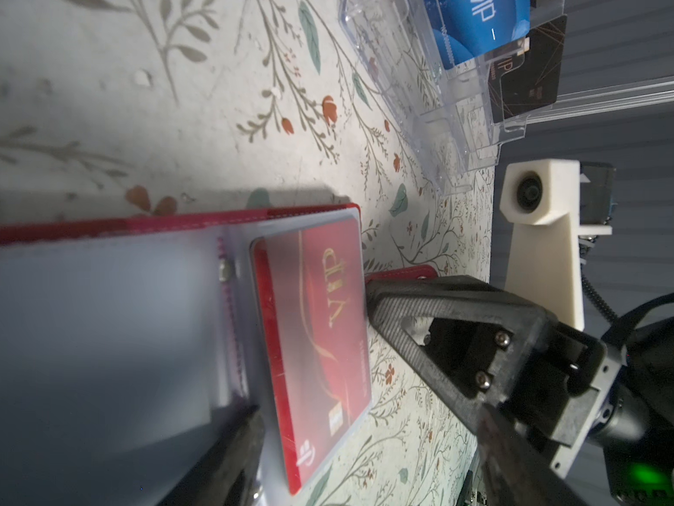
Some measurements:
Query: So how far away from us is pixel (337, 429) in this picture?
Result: 11.7 cm
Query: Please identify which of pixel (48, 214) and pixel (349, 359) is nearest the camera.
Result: pixel (48, 214)
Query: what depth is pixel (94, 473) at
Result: 6.4 cm
